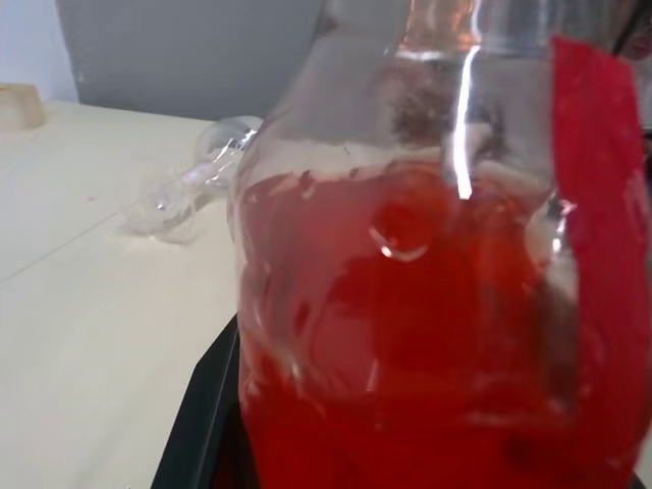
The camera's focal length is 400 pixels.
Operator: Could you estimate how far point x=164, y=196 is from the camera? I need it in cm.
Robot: 32.1 cm from the camera.
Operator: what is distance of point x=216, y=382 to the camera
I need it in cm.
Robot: Point x=216, y=382 sits about 6.5 cm away.
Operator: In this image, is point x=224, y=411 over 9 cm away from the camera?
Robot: no
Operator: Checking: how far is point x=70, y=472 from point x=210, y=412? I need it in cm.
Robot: The distance is about 14.5 cm.
